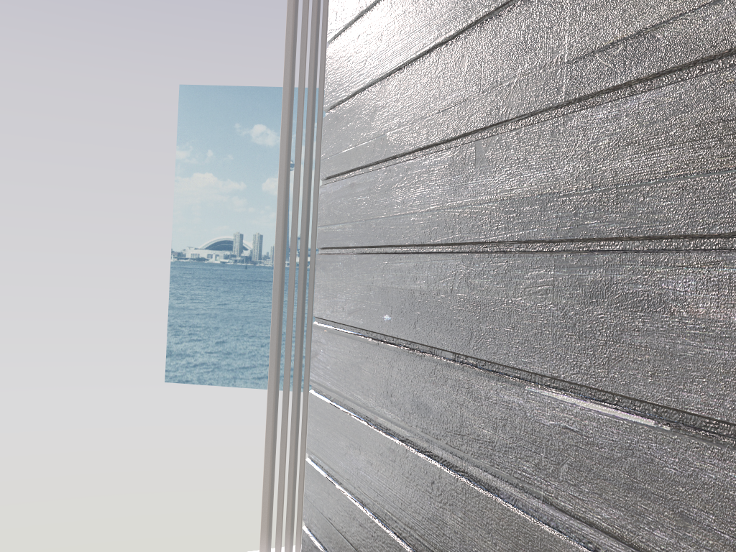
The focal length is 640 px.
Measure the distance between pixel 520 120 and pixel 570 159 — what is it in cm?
10

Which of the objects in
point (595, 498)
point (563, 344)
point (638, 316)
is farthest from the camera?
point (563, 344)

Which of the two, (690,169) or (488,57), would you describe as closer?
(690,169)

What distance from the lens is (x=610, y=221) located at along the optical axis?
1.73ft

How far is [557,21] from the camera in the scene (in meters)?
0.60

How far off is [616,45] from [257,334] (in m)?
31.1

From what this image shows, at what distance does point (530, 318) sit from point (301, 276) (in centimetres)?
108

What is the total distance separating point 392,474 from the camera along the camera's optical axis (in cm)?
86

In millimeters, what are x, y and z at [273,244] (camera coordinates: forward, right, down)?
(30935, -4587, -1552)

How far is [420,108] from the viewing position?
2.74 ft

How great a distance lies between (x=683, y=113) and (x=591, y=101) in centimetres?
10

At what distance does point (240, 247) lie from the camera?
3109 centimetres

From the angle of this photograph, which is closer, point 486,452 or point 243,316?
point 486,452

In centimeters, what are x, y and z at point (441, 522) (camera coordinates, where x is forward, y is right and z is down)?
(74, 9, 29)

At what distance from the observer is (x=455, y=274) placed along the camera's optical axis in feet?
2.42

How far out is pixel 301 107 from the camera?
163 cm

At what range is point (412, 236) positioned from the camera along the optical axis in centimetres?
84

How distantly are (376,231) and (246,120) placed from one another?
31590mm

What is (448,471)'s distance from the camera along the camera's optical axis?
74 cm

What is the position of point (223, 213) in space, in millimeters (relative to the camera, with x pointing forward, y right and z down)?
(31186, -7086, -3042)

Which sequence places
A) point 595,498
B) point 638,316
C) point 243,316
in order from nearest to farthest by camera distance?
1. point 638,316
2. point 595,498
3. point 243,316

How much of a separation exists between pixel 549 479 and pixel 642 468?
0.11 metres

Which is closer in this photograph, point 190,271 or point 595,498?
point 595,498
